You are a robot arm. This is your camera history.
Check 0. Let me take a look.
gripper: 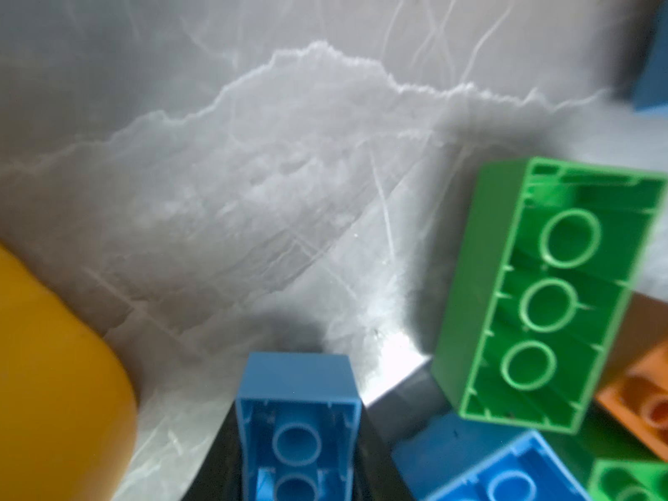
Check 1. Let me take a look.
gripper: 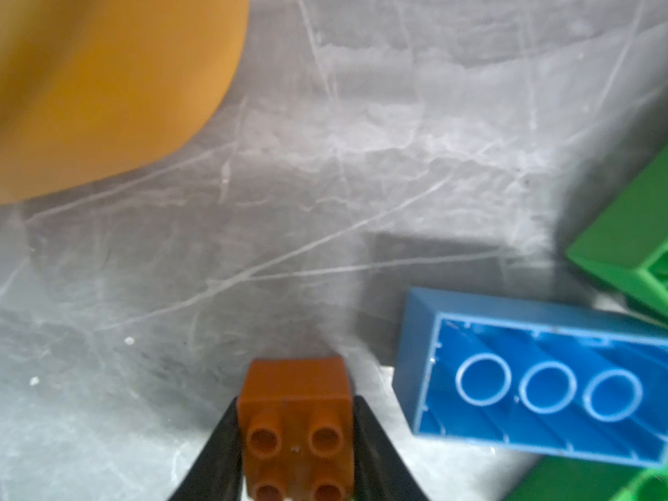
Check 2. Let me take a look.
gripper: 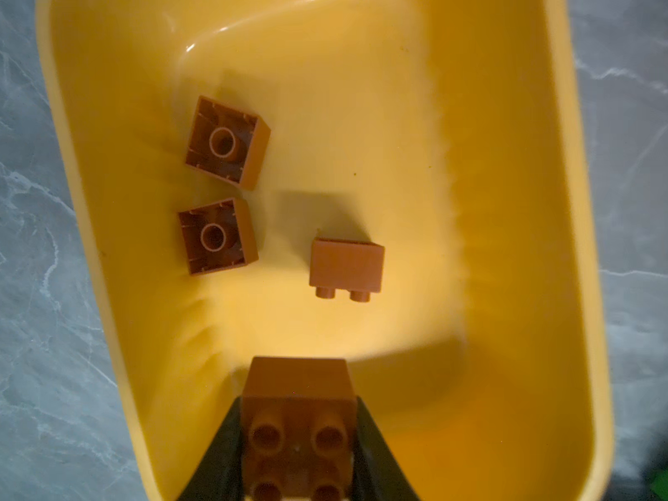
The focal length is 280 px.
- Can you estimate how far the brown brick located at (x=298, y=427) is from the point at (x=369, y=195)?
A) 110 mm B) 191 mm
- A)
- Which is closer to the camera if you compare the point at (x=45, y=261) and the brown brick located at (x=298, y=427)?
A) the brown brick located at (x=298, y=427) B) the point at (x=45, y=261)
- A)
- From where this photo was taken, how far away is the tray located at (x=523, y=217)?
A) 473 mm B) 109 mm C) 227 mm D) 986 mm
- B)
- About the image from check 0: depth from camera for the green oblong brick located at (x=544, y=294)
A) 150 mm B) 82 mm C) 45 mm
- B)
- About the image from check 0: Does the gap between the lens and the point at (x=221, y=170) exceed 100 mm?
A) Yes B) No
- B)
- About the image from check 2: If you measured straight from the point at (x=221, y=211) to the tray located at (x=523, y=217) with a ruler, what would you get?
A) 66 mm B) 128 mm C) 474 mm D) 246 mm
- B)
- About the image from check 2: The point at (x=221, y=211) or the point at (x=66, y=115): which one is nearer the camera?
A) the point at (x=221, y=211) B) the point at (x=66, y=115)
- B)
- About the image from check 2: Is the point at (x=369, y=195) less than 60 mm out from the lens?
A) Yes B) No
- B)
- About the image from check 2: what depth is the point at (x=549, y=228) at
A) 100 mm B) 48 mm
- A)
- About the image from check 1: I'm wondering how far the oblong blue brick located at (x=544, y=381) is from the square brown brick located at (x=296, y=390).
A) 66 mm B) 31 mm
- A)
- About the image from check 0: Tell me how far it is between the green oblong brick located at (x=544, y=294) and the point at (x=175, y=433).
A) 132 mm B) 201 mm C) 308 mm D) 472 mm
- A)
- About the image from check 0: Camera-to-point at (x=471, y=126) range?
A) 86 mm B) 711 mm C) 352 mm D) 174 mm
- A)
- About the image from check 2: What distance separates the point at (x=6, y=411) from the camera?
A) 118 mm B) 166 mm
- B)
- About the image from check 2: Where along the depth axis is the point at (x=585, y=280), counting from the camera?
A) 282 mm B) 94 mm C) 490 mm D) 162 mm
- B)
